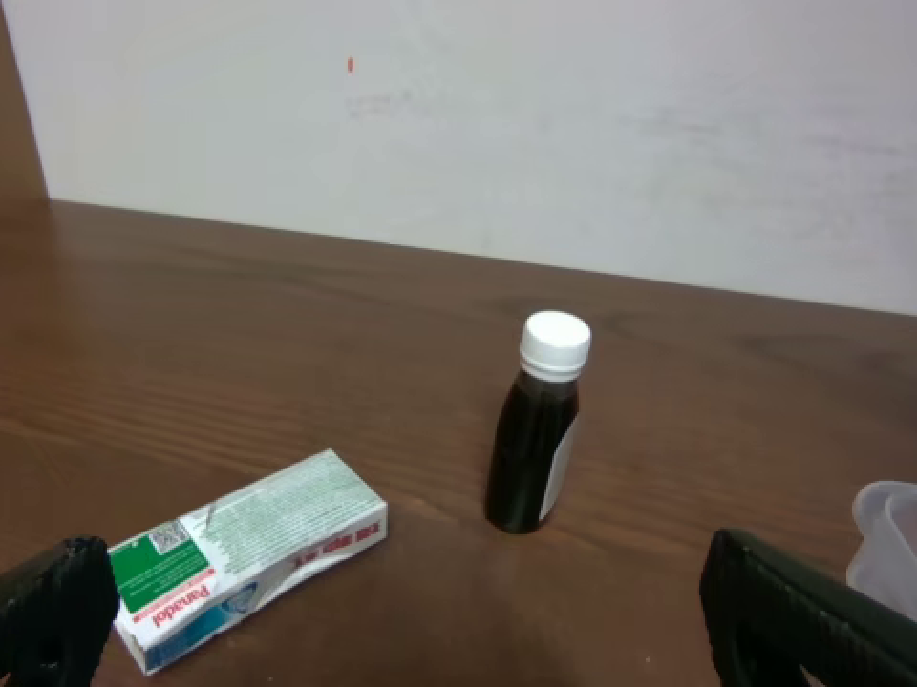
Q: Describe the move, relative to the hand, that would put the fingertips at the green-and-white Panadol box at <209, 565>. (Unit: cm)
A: left: 7.6 cm / down: 12.2 cm / forward: 11.8 cm
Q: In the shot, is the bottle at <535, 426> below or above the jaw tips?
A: above
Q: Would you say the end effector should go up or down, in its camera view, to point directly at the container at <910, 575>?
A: down
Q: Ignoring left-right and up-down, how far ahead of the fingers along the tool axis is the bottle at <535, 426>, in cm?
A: 16.9 cm
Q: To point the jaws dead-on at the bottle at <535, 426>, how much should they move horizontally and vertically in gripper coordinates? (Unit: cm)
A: right: 6.5 cm / down: 8.7 cm
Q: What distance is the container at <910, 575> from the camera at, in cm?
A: 18.2 cm
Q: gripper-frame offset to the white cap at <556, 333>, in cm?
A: right: 7.1 cm / down: 4.2 cm / forward: 17.5 cm
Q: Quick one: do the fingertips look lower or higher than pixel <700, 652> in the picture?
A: higher
